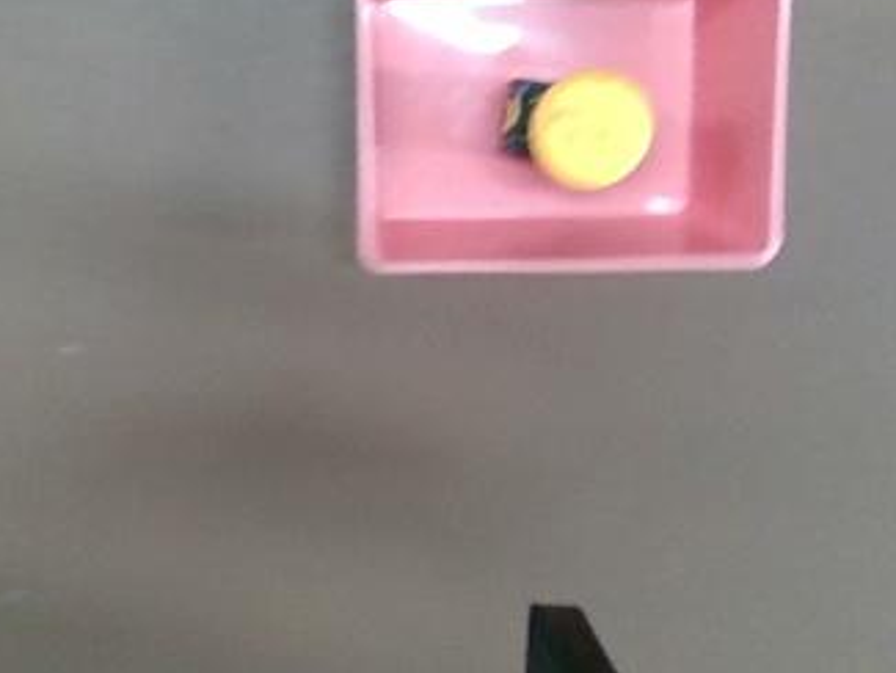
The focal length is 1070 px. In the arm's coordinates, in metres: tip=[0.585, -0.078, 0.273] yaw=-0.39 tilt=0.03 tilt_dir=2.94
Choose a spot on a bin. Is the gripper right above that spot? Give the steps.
Bin: pixel (563, 238)
Spot straight below the gripper: (278, 303)
Offset right in the image ≈ 0.111 m
Offset up in the image ≈ 0.030 m
Image right, in the arm's axes = (cos(yaw), sin(yaw)) = (cos(-0.39), sin(-0.39)) = (0.925, -0.380)
Image up, in the arm's axes = (-sin(yaw), cos(yaw)) = (0.380, 0.925)
Move = offset right × image right + offset up × image up = 0.111 × (0.925, -0.380) + 0.030 × (0.380, 0.925) = (0.114, -0.014) m
New position = tip + move = (0.585, -0.078) + (0.114, -0.014) = (0.699, -0.092) m
Distance to move = √(0.114² + (-0.014)²) = 0.115 m
Lined up (within 0.02 m)? 0.115 ≥ 0.02, so no
